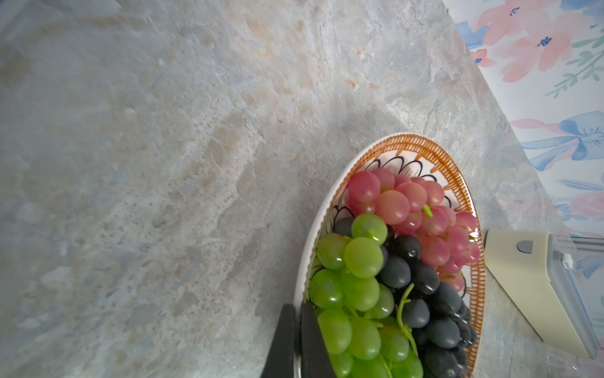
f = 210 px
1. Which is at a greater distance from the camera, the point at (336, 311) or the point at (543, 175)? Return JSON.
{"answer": "point at (543, 175)"}
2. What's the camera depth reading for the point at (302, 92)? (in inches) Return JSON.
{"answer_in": 5.7}
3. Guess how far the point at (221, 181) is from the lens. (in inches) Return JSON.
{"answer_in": 4.6}
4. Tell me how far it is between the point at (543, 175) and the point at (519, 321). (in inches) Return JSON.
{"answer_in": 13.9}
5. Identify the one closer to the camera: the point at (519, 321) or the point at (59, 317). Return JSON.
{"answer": "point at (59, 317)"}
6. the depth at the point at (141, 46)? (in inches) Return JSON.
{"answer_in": 3.9}
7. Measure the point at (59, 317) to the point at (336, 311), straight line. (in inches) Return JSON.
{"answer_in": 4.6}
